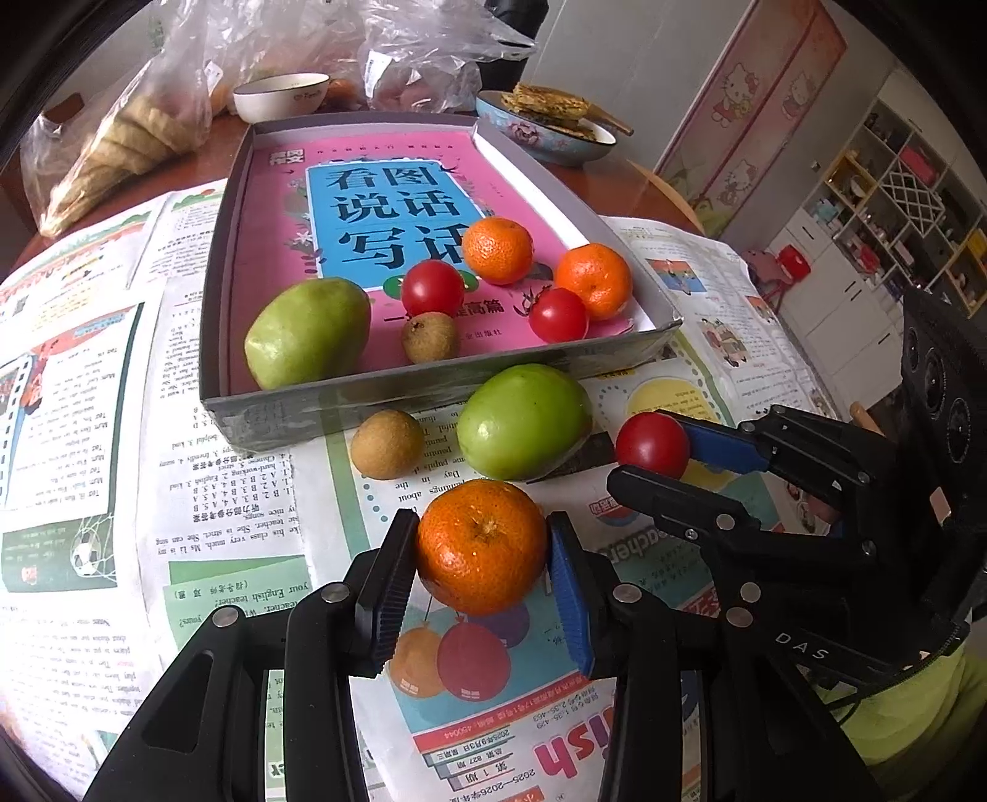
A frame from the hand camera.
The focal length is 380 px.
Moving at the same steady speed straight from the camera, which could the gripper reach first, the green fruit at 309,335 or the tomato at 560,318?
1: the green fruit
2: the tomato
1
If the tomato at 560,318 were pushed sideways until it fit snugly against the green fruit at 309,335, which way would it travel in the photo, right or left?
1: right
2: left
2
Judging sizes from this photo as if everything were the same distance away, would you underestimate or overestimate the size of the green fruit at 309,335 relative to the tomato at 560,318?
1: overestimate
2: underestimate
1
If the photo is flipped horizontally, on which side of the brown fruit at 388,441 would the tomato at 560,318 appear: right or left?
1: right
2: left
2
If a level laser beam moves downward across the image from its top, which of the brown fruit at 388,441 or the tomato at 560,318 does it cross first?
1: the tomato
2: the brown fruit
1
